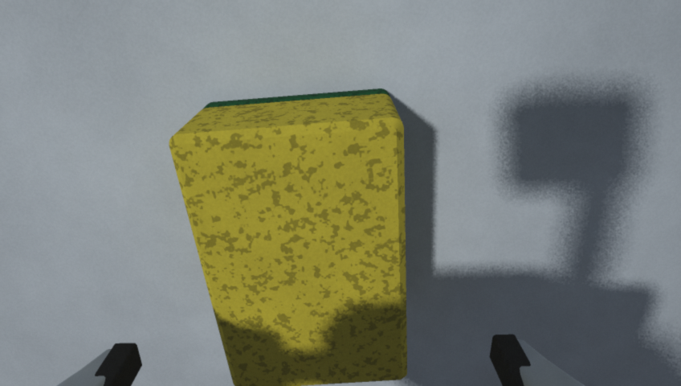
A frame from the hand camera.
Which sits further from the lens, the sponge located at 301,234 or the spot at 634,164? the spot at 634,164
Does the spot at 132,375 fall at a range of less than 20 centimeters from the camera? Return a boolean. true
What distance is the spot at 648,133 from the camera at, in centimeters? about 13.8 centimeters
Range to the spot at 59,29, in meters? about 0.123 meters
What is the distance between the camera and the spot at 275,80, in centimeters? about 13.0 centimeters
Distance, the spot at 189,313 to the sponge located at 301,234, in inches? about 3.3 inches
